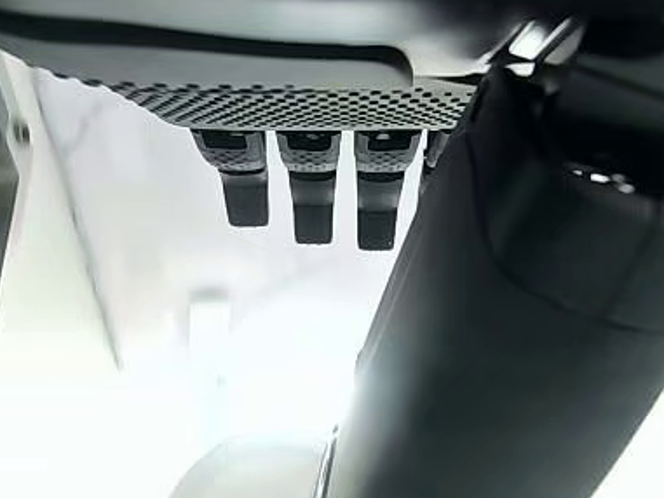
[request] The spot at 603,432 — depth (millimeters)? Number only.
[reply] 61
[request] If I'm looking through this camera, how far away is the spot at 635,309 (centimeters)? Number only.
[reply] 5.1
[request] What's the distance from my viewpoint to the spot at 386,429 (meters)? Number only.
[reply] 0.070
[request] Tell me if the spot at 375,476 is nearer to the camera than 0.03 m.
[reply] no
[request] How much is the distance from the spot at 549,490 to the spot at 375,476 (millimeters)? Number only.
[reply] 23
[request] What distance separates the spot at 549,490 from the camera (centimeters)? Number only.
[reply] 6.7
